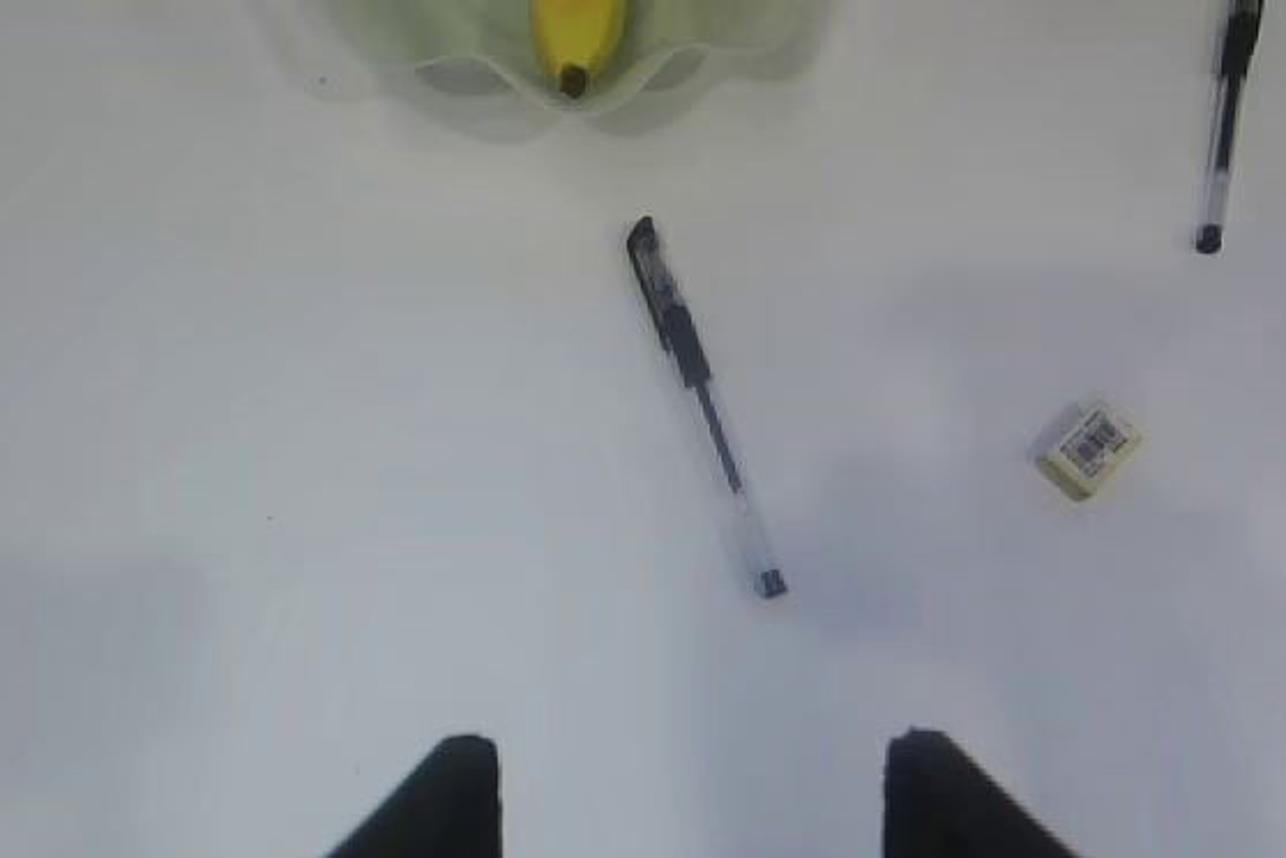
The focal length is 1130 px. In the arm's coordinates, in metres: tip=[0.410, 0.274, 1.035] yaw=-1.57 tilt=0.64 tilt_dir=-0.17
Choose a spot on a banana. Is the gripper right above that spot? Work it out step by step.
Banana: pixel (584, 44)
Where the gripper would land: (582, 815)
Gap right in the picture ≈ -0.009 m
Gap up in the picture ≈ 0.262 m
Picture right, in the arm's axes = (cos(yaw), sin(yaw)) = (cos(-1.57), sin(-1.57)) = (0.001, -1.000)
Picture up, in the arm's axes = (-sin(yaw), cos(yaw)) = (1.000, 0.001)
Move = gap right · picture right + gap up · picture up = -0.009 · (0.001, -1.000) + 0.262 · (1.000, 0.001) = (0.262, 0.009) m
Goal = tip + move = (0.410, 0.274) + (0.262, 0.009) = (0.672, 0.283) m
Distance to move = √(0.262² + 0.009²) = 0.262 m
Lined up (within 0.02 m)? 0.262 ≥ 0.02, so no
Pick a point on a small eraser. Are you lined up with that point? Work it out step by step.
Small eraser: pixel (1100, 439)
Where the gripper would land: (582, 815)
Gap right in the picture ≈ 0.186 m
Gap up in the picture ≈ 0.136 m
Picture right, in the arm's axes = (cos(yaw), sin(yaw)) = (cos(-1.57), sin(-1.57)) = (0.001, -1.000)
Picture up, in the arm's axes = (-sin(yaw), cos(yaw)) = (1.000, 0.001)
Move = gap right · picture right + gap up · picture up = 0.186 · (0.001, -1.000) + 0.136 · (1.000, 0.001) = (0.136, -0.186) m
Goal = tip + move = (0.410, 0.274) + (0.136, -0.186) = (0.546, 0.088) m
Distance to move = √(0.136² + (-0.186)²) = 0.230 m
Lined up (within 0.02 m)? 0.230 ≥ 0.02, so no
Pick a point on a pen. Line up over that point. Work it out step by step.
Pen: pixel (664, 300)
Where the gripper would land: (582, 815)
Gap right in the picture ≈ 0.025 m
Gap up in the picture ≈ 0.184 m
Picture right, in the arm's axes = (cos(yaw), sin(yaw)) = (cos(-1.57), sin(-1.57)) = (0.001, -1.000)
Picture up, in the arm's axes = (-sin(yaw), cos(yaw)) = (1.000, 0.001)
Move = gap right · picture right + gap up · picture up = 0.025 · (0.001, -1.000) + 0.184 · (1.000, 0.001) = (0.184, -0.025) m
Goal = tip + move = (0.410, 0.274) + (0.184, -0.025) = (0.594, 0.249) m
Distance to move = √(0.184² + (-0.025)²) = 0.186 m
Lined up before the move (within 0.02 m)? 0.186 ≥ 0.02, so no
